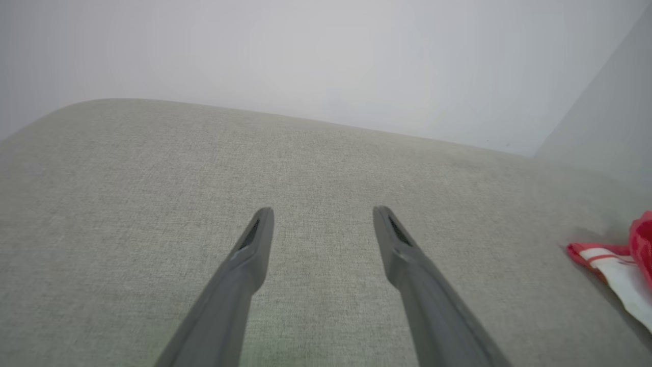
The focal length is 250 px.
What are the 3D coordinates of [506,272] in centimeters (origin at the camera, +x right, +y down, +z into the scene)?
(15.6, 8.2, 21.1)

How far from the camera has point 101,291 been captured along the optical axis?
14.8 cm

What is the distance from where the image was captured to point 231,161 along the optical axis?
26.5cm

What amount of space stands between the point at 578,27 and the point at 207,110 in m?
0.776

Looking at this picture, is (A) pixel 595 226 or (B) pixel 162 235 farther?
(A) pixel 595 226

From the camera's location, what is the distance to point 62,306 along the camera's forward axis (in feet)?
0.451

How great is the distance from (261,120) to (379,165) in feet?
0.605

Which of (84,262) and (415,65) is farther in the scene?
(415,65)

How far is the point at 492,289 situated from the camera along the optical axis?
196mm

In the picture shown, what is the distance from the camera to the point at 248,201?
0.732 ft

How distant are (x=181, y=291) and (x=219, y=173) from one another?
4.67 inches

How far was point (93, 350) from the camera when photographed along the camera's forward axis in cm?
12.5

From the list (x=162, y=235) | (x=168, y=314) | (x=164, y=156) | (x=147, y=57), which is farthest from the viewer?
(x=147, y=57)

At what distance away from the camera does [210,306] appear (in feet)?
0.208

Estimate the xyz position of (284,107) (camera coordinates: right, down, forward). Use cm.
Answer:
(-8.6, -15.2, 55.0)

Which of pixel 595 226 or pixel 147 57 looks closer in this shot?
pixel 595 226

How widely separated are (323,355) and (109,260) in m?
0.151

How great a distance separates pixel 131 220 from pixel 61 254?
0.147 feet

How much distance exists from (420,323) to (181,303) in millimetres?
147

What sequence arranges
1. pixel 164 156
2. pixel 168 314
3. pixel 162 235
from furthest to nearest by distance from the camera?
pixel 164 156, pixel 162 235, pixel 168 314

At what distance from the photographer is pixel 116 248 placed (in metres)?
0.170

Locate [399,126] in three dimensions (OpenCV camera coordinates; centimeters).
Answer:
(18.3, -12.3, 60.9)

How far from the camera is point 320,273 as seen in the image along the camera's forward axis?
0.593 feet
